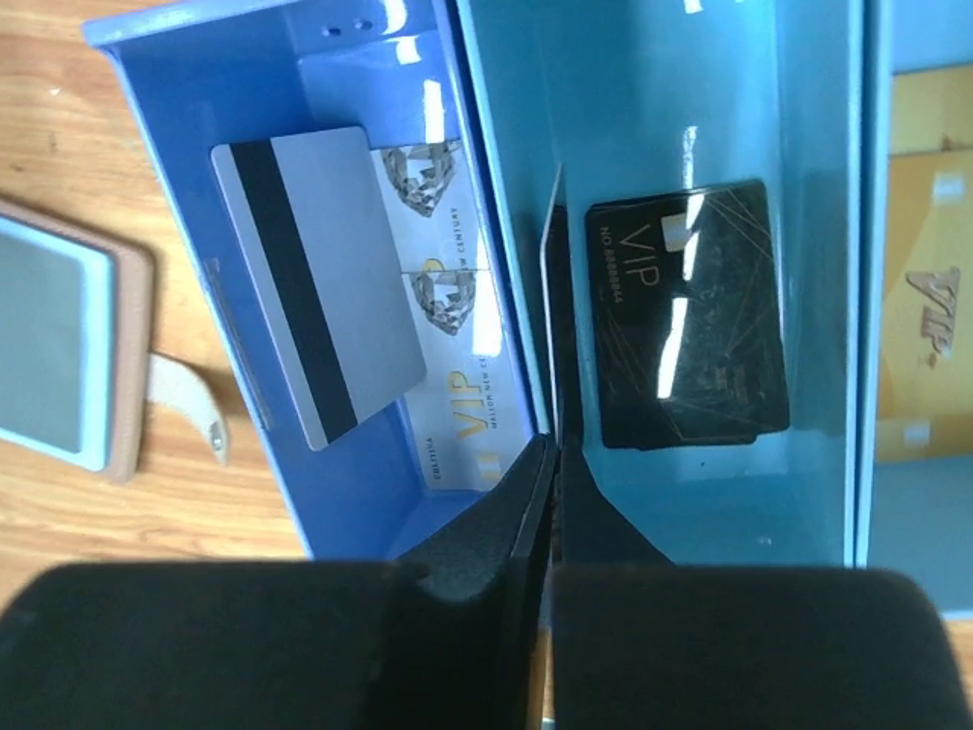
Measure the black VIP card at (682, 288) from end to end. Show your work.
Physical size ≈ 8.3 cm
Edge pixels: (673, 195), (698, 445)
Size in pixels = √((698 - 673)² + (445 - 195)²) = 251 px
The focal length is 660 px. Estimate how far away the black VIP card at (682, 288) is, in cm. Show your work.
Distance = focal length · physical size / size in pixels = 660 · 8.3 / 251 = 21.8 cm
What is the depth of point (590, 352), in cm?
21.7
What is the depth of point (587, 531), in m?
0.087
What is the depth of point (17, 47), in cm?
20.6
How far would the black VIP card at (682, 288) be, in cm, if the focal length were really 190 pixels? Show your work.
Distance = focal length · physical size / size in pixels = 190 · 8.3 / 251 = 6.3 cm
